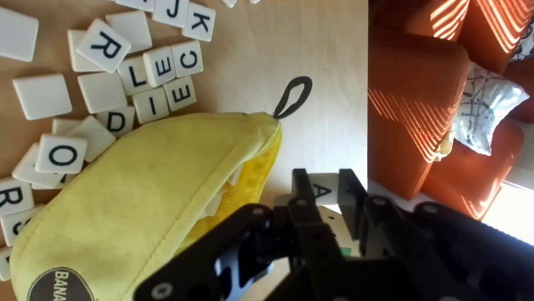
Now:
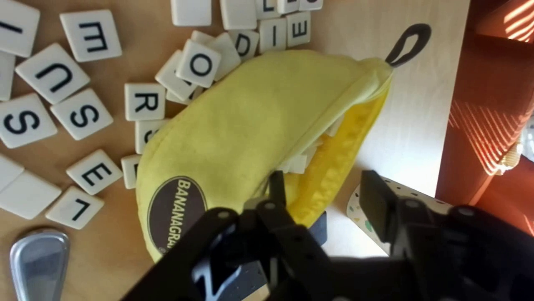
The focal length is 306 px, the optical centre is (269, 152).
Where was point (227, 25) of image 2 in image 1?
[91, 110]
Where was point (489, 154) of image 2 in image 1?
[426, 144]
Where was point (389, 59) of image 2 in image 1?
[276, 112]
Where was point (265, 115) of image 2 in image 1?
[143, 193]
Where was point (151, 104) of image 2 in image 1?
[14, 198]
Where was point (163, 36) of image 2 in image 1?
[15, 132]
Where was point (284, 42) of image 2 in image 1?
[165, 109]
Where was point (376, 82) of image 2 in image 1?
[261, 140]
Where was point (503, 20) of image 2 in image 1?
[429, 18]
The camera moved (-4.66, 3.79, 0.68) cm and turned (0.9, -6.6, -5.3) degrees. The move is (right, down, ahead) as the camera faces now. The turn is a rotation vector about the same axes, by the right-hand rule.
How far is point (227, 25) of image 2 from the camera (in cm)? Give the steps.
Same point in image 1: (91, 110)
Lens distortion: small
With the camera's turn undone = (91, 110) rotated by (-0.9, 6.6, 5.3) degrees = (140, 103)
Disparity in x = 140 − 227 = -87 px
Pixels from centre = 140 − 269 = -129 px
Depth = (focal length × move right − pixels from centre × move ahead) ÷ disparity = (306 × (-4.66) − (-129) × 0.68) ÷ (-87) = (-1425.96 − (-87.72)) ÷ (-87) = -1338.24 ÷ (-87) = 15.4 cm
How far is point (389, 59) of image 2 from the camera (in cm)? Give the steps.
Same point in image 1: (276, 112)
Lens distortion: small
With the camera's turn undone = (276, 112) rotated by (-0.9, 6.6, 5.3) degrees = (315, 119)
Disparity in x = 315 − 389 = -74 px
Pixels from centre = 315 − 269 = 46 px
Depth = (focal length × move right − pixels from centre × move ahead) ÷ disparity = (306 × (-4.66) − 46 × 0.68) ÷ (-74) = (-1425.96 − 31.28) ÷ (-74) = -1457.24 ÷ (-74) = 19.7 cm
